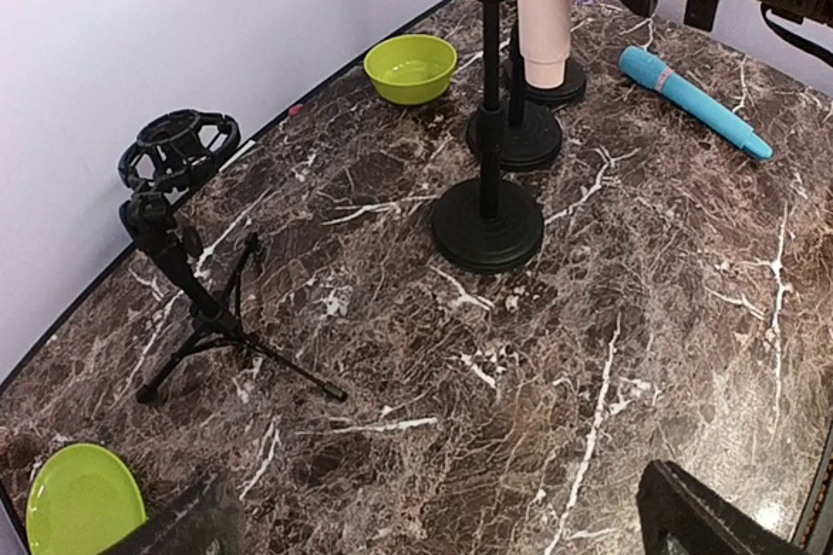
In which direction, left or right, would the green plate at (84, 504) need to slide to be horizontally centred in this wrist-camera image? right
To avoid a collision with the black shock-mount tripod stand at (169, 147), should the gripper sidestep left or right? right
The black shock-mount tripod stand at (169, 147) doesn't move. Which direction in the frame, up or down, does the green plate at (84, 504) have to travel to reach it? up
